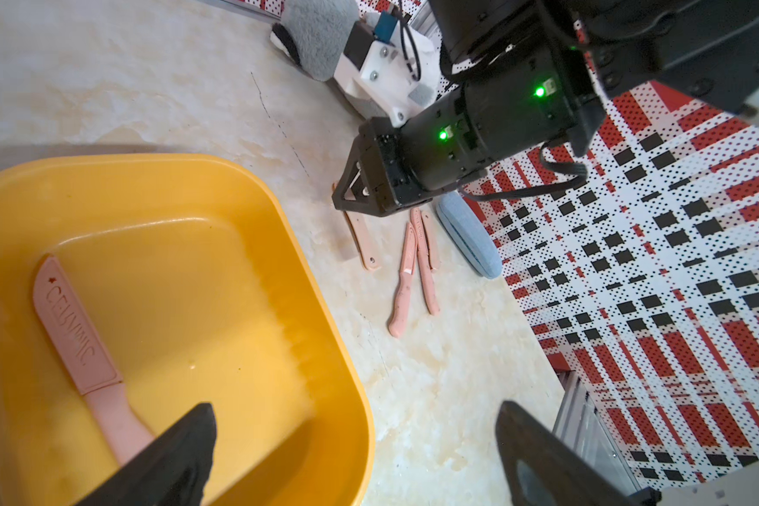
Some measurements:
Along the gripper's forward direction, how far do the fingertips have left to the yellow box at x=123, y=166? Approx. 123 millimetres.
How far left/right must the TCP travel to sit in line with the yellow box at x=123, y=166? It's 143 millimetres to the left.
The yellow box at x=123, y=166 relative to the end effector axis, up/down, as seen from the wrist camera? 51 millimetres up.
